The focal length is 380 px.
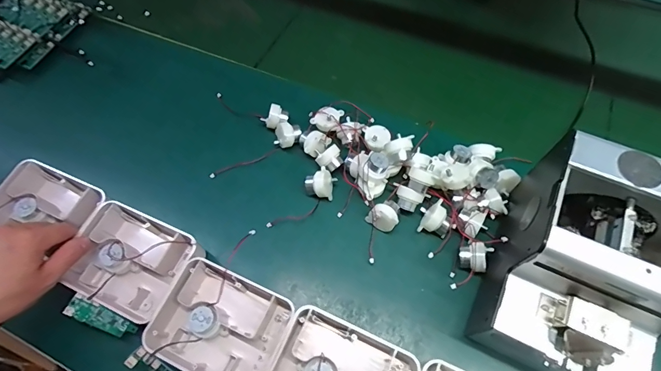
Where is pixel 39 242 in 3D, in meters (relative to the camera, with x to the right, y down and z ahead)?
(-0.277, 0.054, 0.357)

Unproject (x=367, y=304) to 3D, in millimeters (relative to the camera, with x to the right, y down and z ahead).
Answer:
(40, 130, 416)

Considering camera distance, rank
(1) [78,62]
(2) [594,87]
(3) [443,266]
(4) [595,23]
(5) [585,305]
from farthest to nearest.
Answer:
(4) [595,23], (1) [78,62], (2) [594,87], (3) [443,266], (5) [585,305]

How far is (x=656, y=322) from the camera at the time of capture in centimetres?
32.1

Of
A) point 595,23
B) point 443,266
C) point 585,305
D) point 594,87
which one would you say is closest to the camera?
point 585,305

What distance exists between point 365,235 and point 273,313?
0.13 meters

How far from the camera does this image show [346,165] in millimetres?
467

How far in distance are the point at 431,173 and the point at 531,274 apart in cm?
14.5

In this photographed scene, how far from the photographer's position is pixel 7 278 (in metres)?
0.33

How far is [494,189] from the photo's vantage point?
0.44 meters

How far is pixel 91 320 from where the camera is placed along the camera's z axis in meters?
0.38

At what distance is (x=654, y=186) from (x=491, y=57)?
22.41 inches

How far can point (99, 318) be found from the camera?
15.14 inches

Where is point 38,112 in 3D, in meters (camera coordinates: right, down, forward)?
(-0.564, -0.140, 0.721)

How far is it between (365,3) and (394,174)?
1.434ft

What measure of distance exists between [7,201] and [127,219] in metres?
0.13

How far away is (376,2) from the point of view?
2.452ft

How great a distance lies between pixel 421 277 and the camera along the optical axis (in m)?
0.43

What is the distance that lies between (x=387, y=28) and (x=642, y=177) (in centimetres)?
56.0

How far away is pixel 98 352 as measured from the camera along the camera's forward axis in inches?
15.13

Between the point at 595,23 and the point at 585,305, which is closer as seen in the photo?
the point at 585,305

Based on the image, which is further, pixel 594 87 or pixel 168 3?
pixel 168 3

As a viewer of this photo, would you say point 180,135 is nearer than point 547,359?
No
